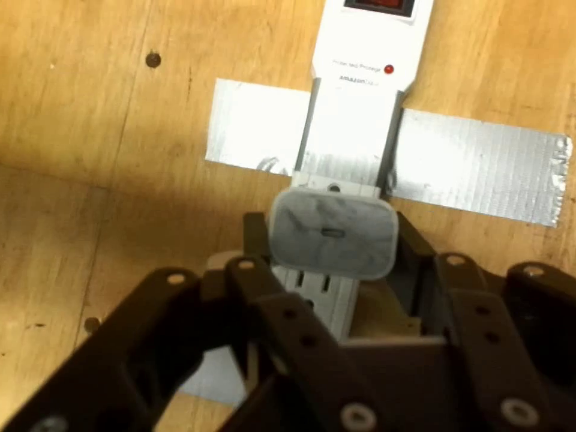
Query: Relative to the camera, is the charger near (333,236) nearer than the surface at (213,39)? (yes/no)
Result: yes
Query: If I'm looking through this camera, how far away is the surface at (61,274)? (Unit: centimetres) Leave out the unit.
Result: 26.1
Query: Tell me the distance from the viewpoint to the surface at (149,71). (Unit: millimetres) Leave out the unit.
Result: 260
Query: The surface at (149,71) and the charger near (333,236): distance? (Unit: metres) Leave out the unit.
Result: 0.172
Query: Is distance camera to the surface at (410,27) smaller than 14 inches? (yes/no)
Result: yes
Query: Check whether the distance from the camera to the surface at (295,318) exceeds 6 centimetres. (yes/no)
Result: yes
